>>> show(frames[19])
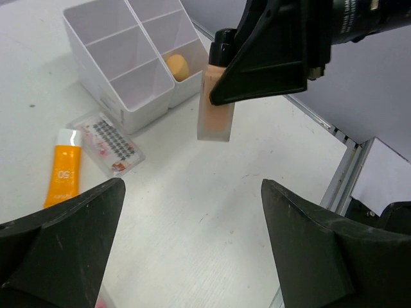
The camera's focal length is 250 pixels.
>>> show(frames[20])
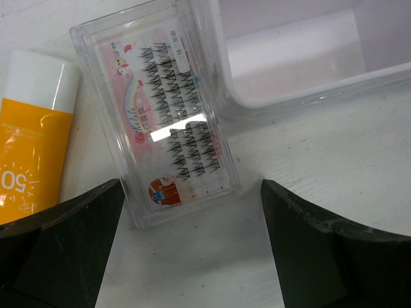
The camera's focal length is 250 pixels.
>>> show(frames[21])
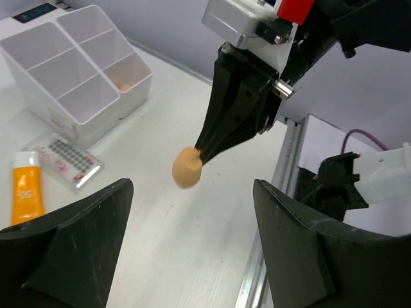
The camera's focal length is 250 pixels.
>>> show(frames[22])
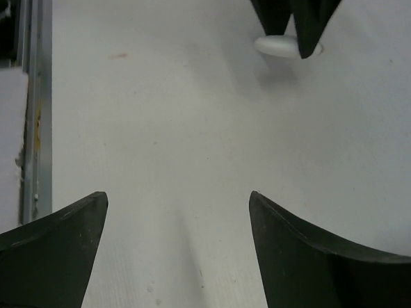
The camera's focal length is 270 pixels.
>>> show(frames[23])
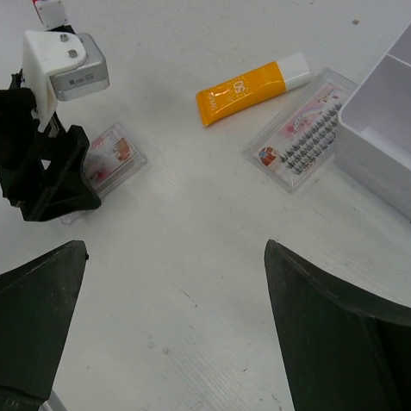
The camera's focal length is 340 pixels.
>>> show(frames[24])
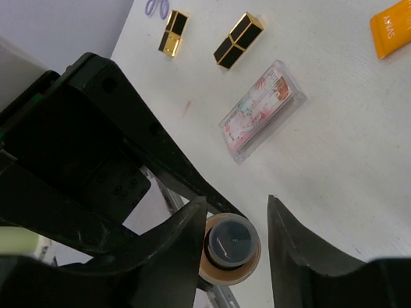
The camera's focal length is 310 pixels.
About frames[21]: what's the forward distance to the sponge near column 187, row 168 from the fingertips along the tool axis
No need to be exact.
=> 0.08 m
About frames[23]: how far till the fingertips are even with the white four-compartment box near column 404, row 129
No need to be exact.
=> 0.14 m
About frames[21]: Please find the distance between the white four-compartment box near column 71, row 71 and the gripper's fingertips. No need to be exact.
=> 0.40 m
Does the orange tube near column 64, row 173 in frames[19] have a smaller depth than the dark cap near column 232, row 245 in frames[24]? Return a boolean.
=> False
